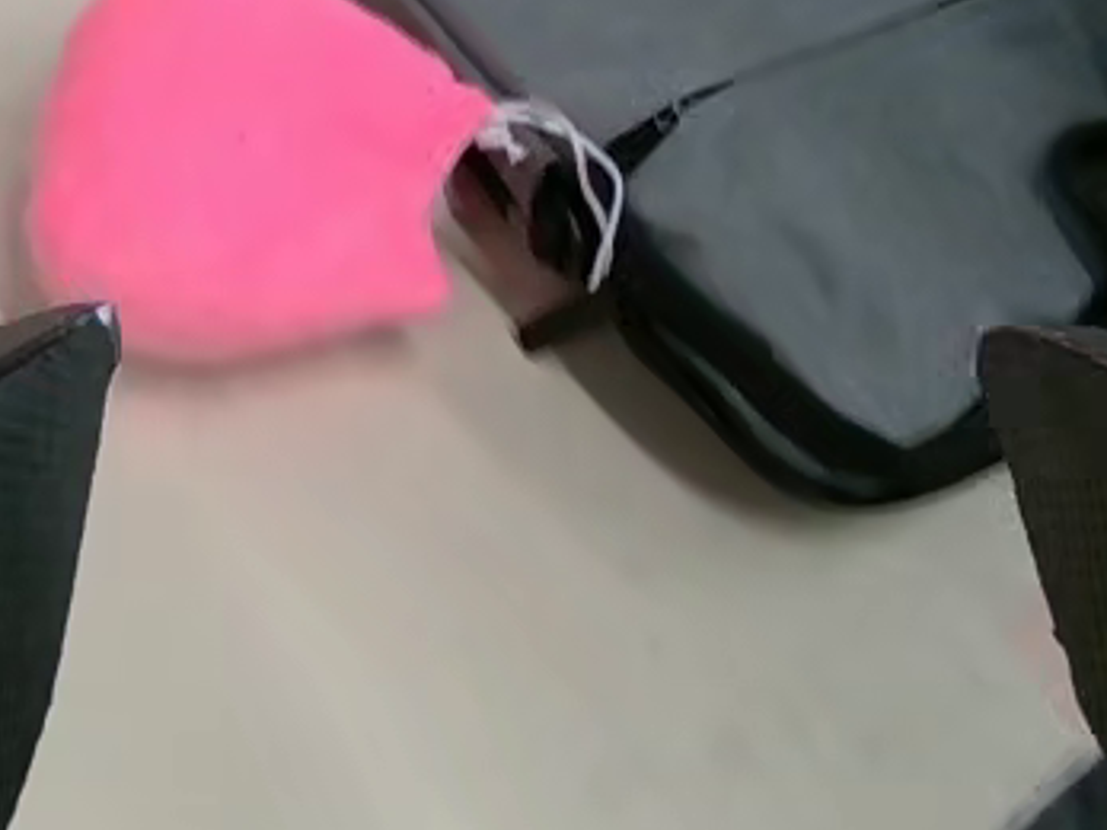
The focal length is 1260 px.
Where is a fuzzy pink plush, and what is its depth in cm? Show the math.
Location: (247, 145)
Edges: (47, 118), (431, 212)
Size in pixels = √((431 - 47)² + (212 - 118)²) = 395 px
Physical size ≈ 7.4 cm
Distance from the camera = focal length · physical size / size in pixels = 1260 · 7.4 / 395 = 23.6 cm
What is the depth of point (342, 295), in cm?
22.8
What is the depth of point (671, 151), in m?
0.256
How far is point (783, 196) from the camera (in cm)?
25.6
